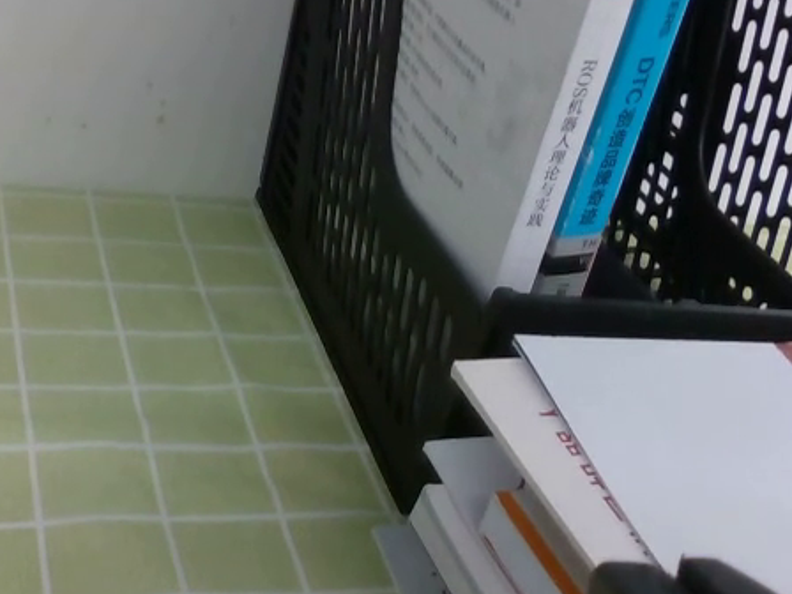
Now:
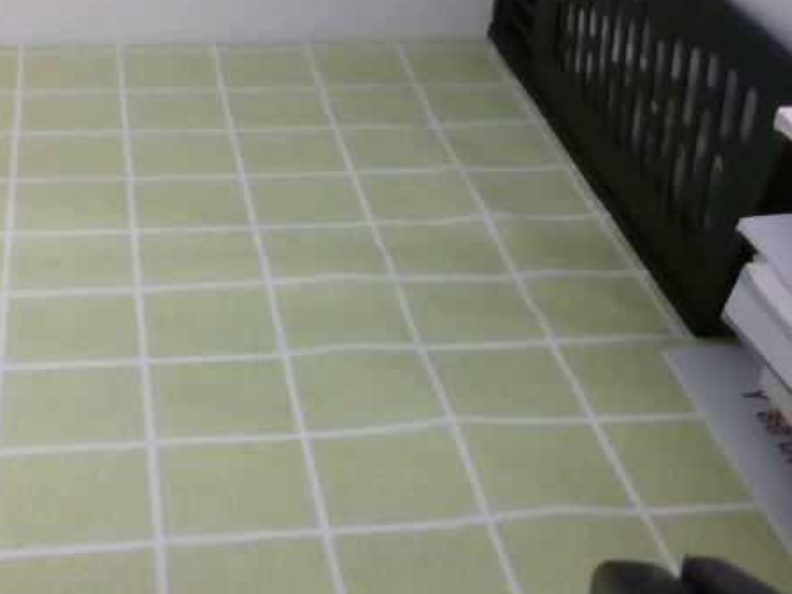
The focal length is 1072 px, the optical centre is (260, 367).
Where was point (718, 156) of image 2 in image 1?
[423, 364]
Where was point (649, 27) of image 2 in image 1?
[378, 237]
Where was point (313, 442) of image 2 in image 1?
out of view
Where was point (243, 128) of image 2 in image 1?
[21, 279]
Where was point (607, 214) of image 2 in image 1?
[340, 388]
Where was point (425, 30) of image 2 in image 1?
[200, 189]
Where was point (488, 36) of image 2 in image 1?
[256, 199]
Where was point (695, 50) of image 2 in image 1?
[410, 270]
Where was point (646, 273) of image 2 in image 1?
[367, 448]
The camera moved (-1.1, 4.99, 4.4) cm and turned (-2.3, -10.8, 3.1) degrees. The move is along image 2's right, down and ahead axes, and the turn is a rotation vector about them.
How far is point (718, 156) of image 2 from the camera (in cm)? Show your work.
Same point in image 1: (423, 364)
Lens distortion: small
Corrected for the turn = (423, 364) rotated by (2.3, 10.8, -3.1) degrees = (637, 305)
Shift in y = 305 - 156 = 149 px
Pixels from centre = 305 - 367 = -62 px
Depth = (focal length * move down - pixels from centre * move ahead) / shift = (1072 * 4.99 - (-62) * 4.4) / 149 = (5349.28 - (-272.8)) / 149 = 5622.08 / 149 = 37.7 cm
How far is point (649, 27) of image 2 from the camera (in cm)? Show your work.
Same point in image 1: (378, 237)
Lens distortion: small
Corrected for the turn = (378, 237) rotated by (2.3, 10.8, -3.1) degrees = (582, 175)
Shift in y = 175 - 27 = 148 px
Pixels from centre = 175 - 367 = -192 px
Depth = (focal length * move down - pixels from centre * move ahead) / shift = (1072 * 4.99 - (-192) * 4.4) / 148 = (5349.28 - (-844.8)) / 148 = 6194.08 / 148 = 41.9 cm
